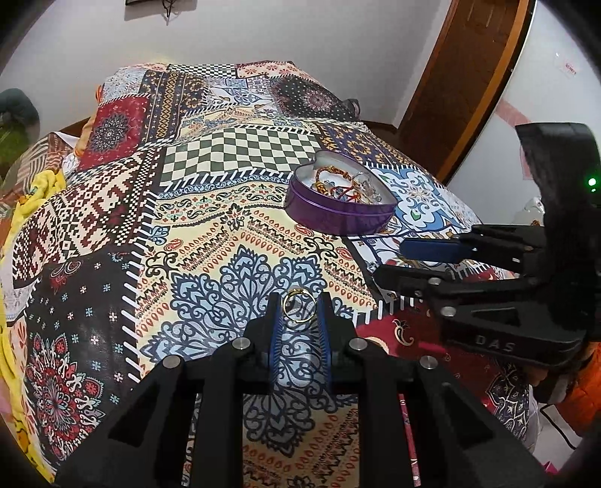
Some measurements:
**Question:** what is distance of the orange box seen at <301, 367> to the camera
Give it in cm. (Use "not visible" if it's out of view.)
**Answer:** not visible

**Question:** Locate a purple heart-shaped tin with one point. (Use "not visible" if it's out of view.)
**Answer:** <340, 203>

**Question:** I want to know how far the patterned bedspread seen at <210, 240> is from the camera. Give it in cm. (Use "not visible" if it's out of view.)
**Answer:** The patterned bedspread seen at <210, 240> sits about 17.4 centimeters away.

